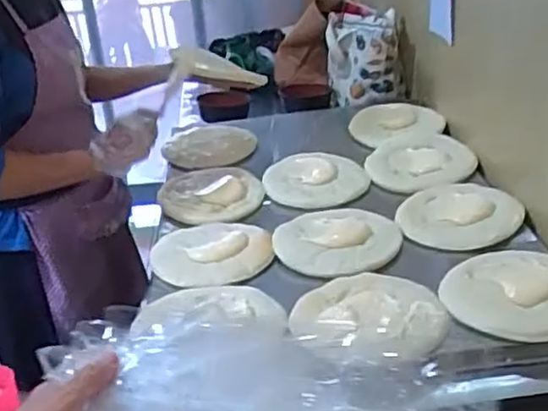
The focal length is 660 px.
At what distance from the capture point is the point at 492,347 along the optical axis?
823 millimetres

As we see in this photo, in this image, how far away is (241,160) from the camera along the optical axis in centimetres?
141.7

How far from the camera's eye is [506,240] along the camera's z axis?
1.037 meters

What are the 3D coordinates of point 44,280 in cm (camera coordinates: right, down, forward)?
(-40.4, 13.1, 116.9)

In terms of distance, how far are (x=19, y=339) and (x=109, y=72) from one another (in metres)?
0.564

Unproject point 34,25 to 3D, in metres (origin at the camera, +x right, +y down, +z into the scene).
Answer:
(-0.414, -0.310, 1.137)

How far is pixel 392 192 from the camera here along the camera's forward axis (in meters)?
1.255

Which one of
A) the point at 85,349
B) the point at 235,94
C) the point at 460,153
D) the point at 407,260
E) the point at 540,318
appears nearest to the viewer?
the point at 85,349

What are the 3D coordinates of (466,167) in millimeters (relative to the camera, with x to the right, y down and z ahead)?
(372, -75, 1273)

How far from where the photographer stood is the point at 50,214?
3.902 ft

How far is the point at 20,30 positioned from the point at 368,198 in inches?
26.49

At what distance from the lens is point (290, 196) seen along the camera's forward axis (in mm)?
1261

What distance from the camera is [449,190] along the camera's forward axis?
3.929 ft

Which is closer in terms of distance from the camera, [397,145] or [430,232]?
[430,232]

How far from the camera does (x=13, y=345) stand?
123.9 centimetres

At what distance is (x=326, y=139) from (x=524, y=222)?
524mm

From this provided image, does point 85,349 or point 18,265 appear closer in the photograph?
point 85,349

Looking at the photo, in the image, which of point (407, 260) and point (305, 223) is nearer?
point (407, 260)

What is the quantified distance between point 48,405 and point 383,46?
134.4cm

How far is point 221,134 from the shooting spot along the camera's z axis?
147.8 centimetres

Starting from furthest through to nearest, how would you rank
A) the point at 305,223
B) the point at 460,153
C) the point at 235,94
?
the point at 235,94, the point at 460,153, the point at 305,223

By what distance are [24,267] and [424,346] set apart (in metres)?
0.719

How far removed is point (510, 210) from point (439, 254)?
15.7 cm
